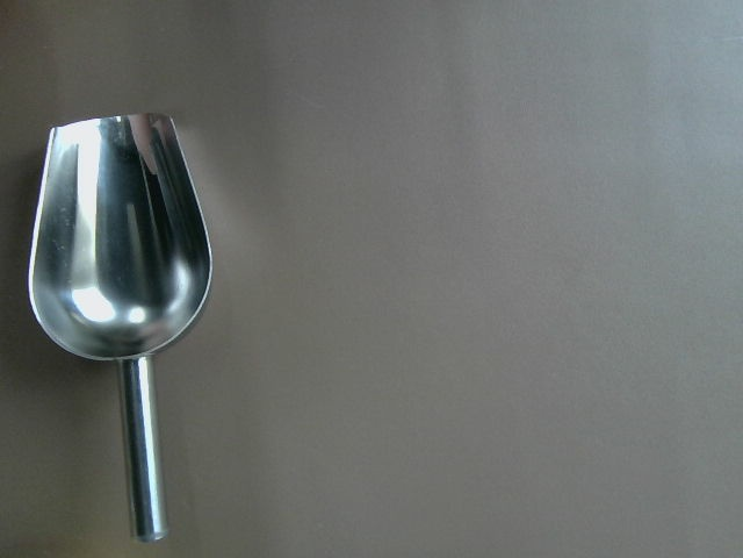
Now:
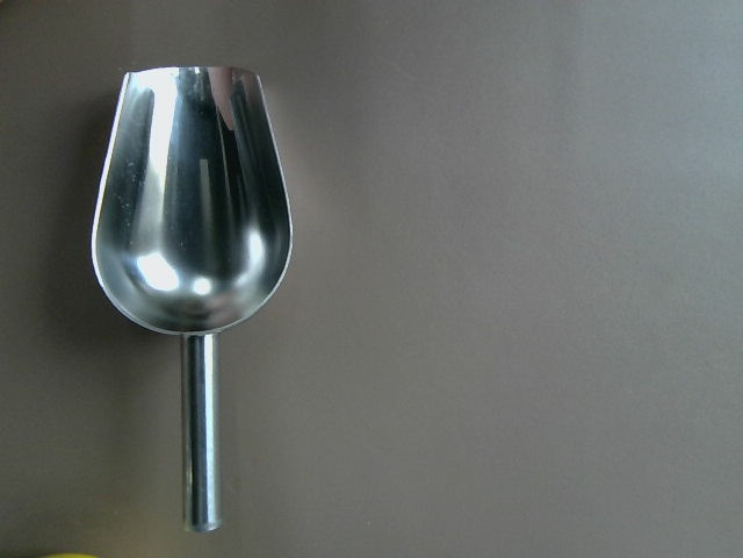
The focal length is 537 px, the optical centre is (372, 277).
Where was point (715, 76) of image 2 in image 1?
[599, 76]
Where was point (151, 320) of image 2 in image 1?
[87, 349]
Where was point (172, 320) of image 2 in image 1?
[108, 347]
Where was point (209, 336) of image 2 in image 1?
[143, 359]
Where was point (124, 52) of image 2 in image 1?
[54, 109]
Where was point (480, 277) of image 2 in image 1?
[400, 282]
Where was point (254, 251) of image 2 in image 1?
[183, 279]
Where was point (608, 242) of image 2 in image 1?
[517, 238]
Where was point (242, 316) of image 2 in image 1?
[170, 338]
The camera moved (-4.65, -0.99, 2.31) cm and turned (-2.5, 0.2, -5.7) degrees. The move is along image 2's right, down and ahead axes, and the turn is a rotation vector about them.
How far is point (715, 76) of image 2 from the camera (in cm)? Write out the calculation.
Same point in image 1: (599, 76)
Lens distortion: small
With the camera's turn undone = (599, 76) rotated by (2.5, -0.2, 5.7) degrees = (621, 73)
Disparity in x = 621 - 715 = -94 px
Pixels from centre = 621 - 372 = 249 px
Depth = (focal length × move right - pixels from centre × move ahead) / disparity = (537 × (-4.65) - 249 × 2.31) / (-94) = (-2497.05 - 575.19) / (-94) = -3072.24 / (-94) = 32.7 cm
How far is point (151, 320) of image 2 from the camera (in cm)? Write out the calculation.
Same point in image 1: (87, 349)
Lens distortion: small
With the camera's turn undone = (87, 349) rotated by (2.5, -0.2, 5.7) degrees = (81, 297)
Disparity in x = 81 - 151 = -70 px
Pixels from centre = 81 - 372 = -291 px
Depth = (focal length × move right - pixels from centre × move ahead) / disparity = (537 × (-4.65) - (-291) × 2.31) / (-70) = (-2497.05 - (-672.21)) / (-70) = -1824.84 / (-70) = 26.1 cm
